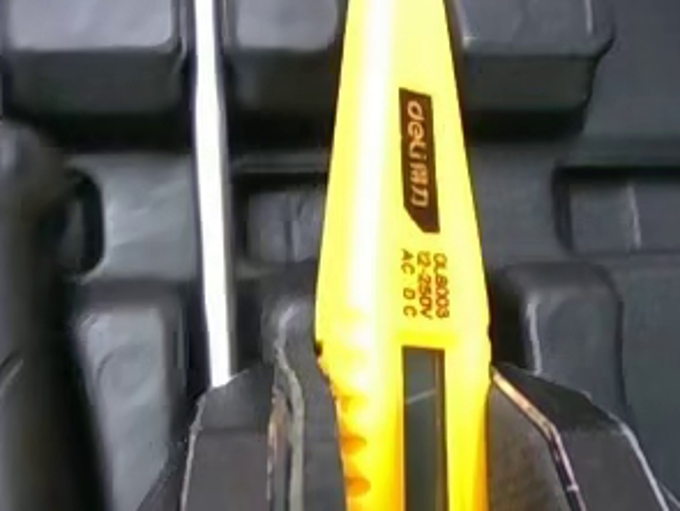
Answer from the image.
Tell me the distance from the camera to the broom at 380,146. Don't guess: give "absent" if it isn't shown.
absent
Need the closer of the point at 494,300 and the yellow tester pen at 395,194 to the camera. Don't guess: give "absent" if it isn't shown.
the yellow tester pen at 395,194
